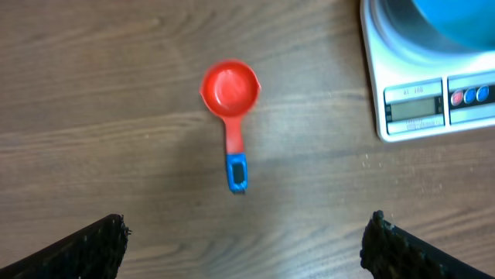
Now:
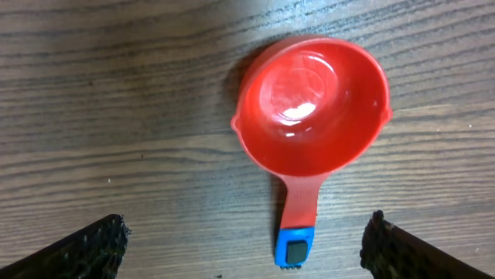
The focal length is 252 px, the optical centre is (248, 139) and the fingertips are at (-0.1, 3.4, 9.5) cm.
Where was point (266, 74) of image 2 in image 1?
[215, 80]
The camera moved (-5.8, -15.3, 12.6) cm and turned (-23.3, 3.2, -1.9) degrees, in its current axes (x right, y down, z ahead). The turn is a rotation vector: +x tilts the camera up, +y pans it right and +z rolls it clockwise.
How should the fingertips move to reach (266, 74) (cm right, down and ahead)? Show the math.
Same point in image 1: (215, 80)
Lens distortion: small
Without the rotation = (215, 80) rotated by (23.3, -3.2, 1.9) degrees = (196, -50)
Parallax in y = -50 − 74 = -124 px
Pixels from centre = -50 − 139 = -189 px
Depth = (focal length × move down − pixels from centre × move ahead) / parallax = (252 × (-15.3) − (-189) × 12.6) / (-124) = (-3855.6 − (-2381.4)) / (-124) = -1474.2 / (-124) = 11.9 cm
Right of the camera = (x − centre x) × depth / focal length = (266 − 248) × 11.9 / 252 = 0.9 cm
Down from the camera = (y − centre y) × depth / focal length = (74 − 139) × 11.9 / 252 = -3.1 cm
Offset = (right, down, depth) − fingertips = (0.9, -3.1, 11.9) − (-0.1, 3.4, 9.5) = (1.0, -6.5, 2.4) cm
Would the fingertips close on that exact spot? no
